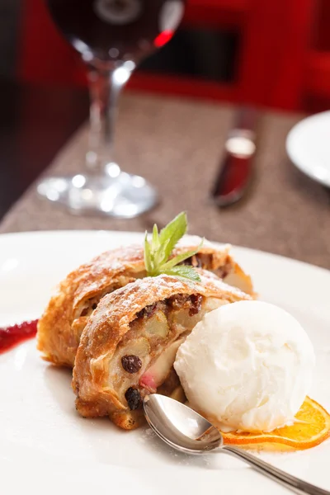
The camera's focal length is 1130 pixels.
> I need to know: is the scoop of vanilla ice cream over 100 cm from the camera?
no
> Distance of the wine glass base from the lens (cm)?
The wine glass base sits about 68.2 cm away.
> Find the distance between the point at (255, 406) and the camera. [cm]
It's 44.5 cm away.
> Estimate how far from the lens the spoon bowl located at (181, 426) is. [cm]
Roughly 43.0 cm from the viewpoint.
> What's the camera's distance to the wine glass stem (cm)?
About 72.5 cm from the camera.
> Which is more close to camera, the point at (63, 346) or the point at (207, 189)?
The point at (63, 346) is nearer the lens.
